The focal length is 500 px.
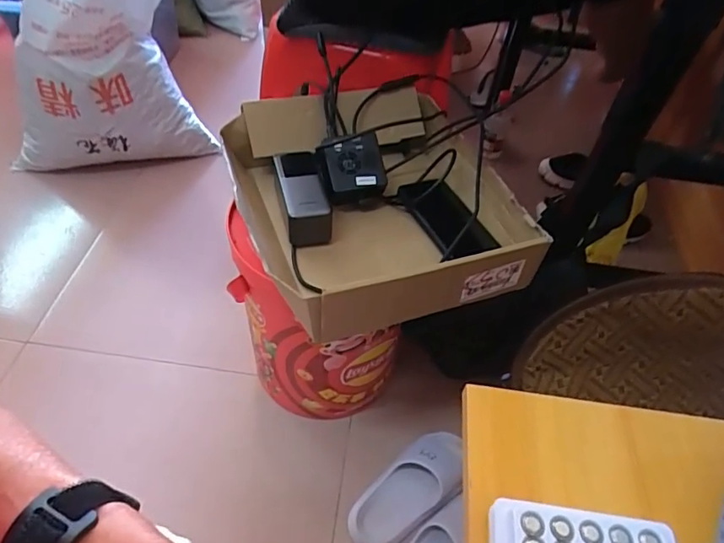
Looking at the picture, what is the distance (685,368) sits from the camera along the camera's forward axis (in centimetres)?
71.5

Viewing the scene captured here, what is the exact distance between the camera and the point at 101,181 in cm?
126.3

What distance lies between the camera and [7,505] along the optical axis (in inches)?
9.38

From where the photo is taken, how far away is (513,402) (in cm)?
33.4

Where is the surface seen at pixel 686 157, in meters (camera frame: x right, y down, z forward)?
(0.343, -0.121, 0.531)

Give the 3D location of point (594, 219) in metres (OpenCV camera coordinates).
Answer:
(0.276, -0.062, 0.596)

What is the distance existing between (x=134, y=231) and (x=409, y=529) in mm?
998

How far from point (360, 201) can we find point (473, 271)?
0.659ft

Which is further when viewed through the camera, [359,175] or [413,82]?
[413,82]

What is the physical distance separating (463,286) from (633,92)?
0.25m

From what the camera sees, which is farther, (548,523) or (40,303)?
(40,303)

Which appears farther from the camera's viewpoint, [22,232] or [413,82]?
[22,232]

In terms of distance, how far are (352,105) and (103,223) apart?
2.869ft

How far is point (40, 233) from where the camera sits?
1064 mm

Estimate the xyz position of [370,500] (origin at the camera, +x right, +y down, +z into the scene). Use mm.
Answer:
(12, 341, 748)

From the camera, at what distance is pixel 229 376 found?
888mm

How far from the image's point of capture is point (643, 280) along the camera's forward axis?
2.095ft

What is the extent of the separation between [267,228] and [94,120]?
2.175 feet

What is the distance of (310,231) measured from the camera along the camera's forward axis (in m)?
0.60

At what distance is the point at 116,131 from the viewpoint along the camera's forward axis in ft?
3.51

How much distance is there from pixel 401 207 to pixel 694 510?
1.508 ft

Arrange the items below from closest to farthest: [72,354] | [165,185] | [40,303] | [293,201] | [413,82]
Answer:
1. [293,201]
2. [413,82]
3. [72,354]
4. [40,303]
5. [165,185]

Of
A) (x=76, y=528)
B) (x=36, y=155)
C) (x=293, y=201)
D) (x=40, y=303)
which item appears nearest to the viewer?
(x=76, y=528)
